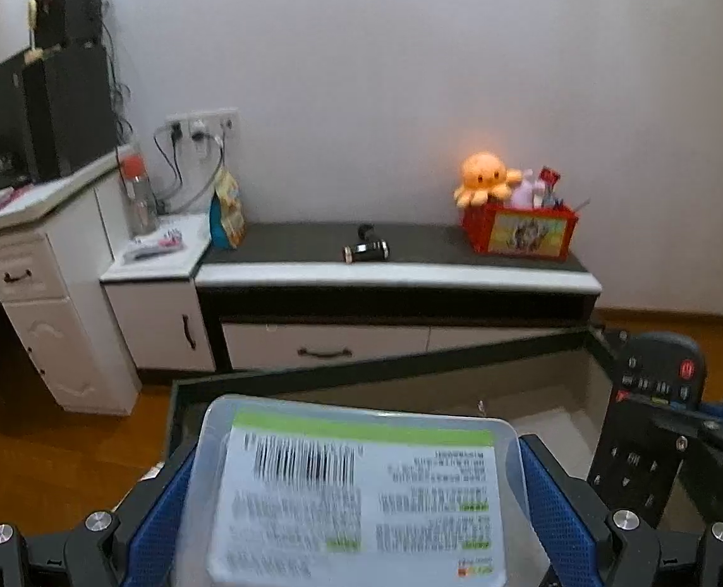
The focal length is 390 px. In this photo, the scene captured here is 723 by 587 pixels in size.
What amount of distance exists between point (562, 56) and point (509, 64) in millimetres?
205

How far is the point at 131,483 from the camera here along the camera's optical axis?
0.852 metres

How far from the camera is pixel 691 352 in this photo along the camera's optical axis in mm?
113

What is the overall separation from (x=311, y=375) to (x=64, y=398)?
1256 millimetres

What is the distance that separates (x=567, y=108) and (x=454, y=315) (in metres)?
0.826

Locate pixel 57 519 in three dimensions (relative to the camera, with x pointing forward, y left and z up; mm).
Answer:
(700, 858, -604)

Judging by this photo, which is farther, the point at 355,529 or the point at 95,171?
the point at 95,171

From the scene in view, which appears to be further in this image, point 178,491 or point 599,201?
point 599,201

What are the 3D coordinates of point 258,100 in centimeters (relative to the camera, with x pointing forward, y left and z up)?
(106.0, 31.0, 59.7)

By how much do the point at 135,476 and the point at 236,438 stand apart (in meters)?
1.096

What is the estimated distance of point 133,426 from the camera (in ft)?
3.339

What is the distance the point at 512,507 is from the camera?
83mm

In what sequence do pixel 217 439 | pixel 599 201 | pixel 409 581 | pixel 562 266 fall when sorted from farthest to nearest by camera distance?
1. pixel 599 201
2. pixel 562 266
3. pixel 217 439
4. pixel 409 581

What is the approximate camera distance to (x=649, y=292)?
1.486 m

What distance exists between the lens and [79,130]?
817 mm

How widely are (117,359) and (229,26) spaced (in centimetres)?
106.4

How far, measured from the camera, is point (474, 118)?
3.654 ft

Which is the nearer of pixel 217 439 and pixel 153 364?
pixel 217 439

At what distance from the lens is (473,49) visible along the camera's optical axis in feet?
3.257

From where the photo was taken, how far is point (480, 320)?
1.043 meters

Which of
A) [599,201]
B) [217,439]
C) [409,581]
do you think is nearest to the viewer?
[409,581]

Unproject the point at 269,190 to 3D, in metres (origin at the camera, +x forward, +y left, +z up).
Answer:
(1.219, 0.297, 0.339)

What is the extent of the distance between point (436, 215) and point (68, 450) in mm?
1443
